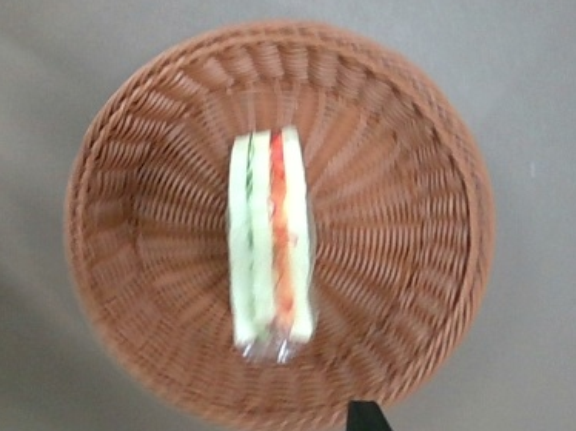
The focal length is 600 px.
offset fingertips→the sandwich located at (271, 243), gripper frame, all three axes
4.5 centimetres to the right, then 0.1 centimetres up, then 20.9 centimetres forward.

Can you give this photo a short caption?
A wrapped sandwich lies in a round brown wicker basket.

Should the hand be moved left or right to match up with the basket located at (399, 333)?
Right.

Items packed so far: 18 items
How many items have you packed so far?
I have packed 18 items so far.

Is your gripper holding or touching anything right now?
No, my gripper doesn't appear to be holding or touching anything.

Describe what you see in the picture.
Looking down, I see a round reddish-brown wicker basket on a plain grey surface, with a sandwich in clear wrapping lying inside it.

